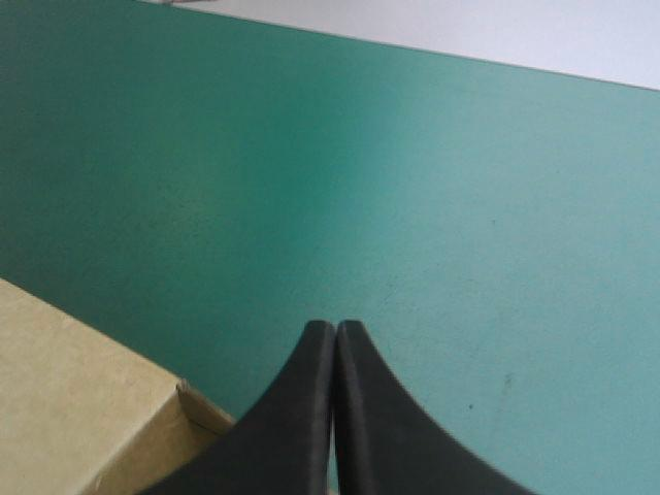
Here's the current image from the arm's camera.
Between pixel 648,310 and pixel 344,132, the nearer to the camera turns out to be pixel 648,310.
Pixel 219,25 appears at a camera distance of 0.68 meters.
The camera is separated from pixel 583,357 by 0.41 meters.
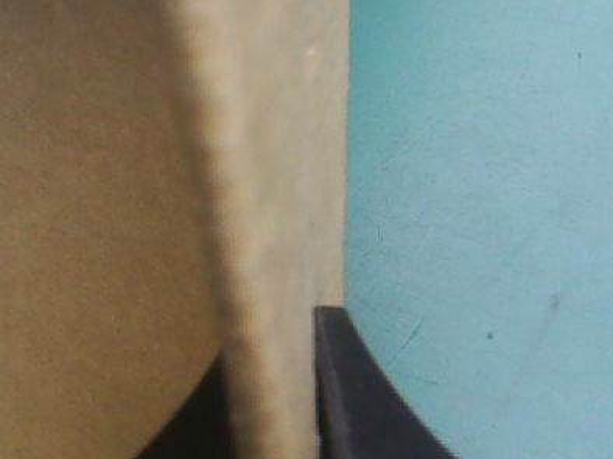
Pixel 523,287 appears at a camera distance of 0.41 meters.
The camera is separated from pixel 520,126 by 0.44 meters.
